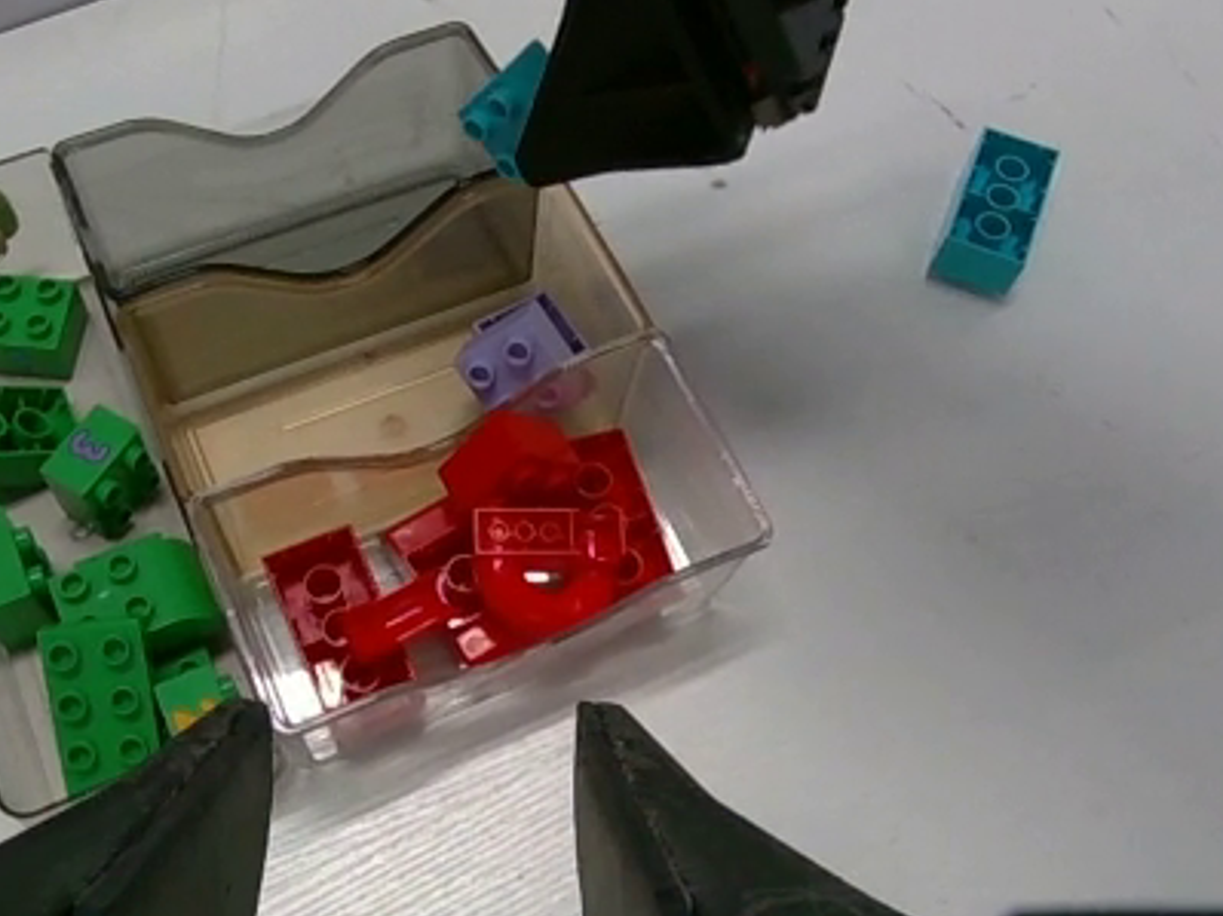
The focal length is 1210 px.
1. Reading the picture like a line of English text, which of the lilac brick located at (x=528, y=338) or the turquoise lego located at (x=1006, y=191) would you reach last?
the turquoise lego
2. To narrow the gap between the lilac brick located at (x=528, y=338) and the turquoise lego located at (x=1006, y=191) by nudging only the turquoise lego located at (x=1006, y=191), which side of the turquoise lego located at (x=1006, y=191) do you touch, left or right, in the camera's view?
right
